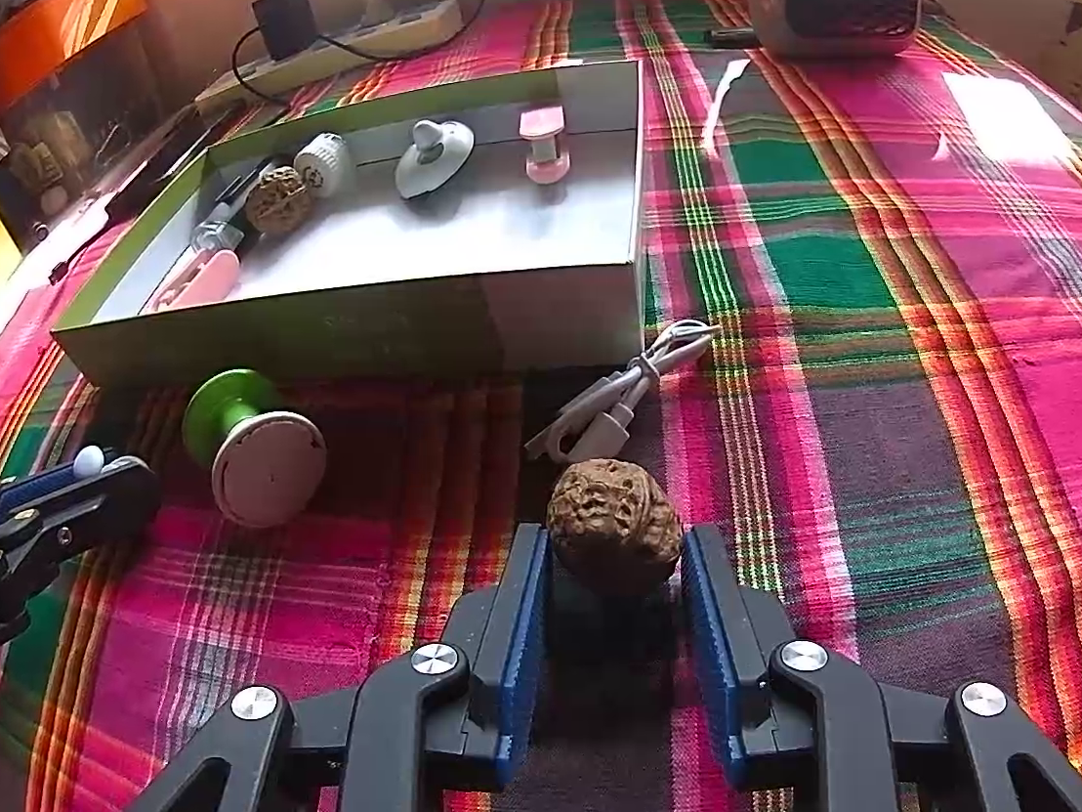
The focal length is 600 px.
If this photo were rotated 360 degrees, which side would the woven pink-green plaid cloth near 991,413 be on, right or left?
1. left
2. right
2. right
In 'the brown wrinkled walnut near 611,515 is ___ the camera than the pink clip near 541,122', which phrase, closer to or farther from, would make the sentence wrong?
1. farther from
2. closer to
1. farther from
If arms enter from the left and right edges of the photo and the nearer arm always does the grasp, should the left arm take the woven pink-green plaid cloth near 991,413?
1. yes
2. no
2. no
Adding atmospheric haze in post, where far objects fade toward gray, which of the pink clip near 541,122 or the brown wrinkled walnut near 611,515 would keep more of its original color?
1. the pink clip
2. the brown wrinkled walnut
2. the brown wrinkled walnut
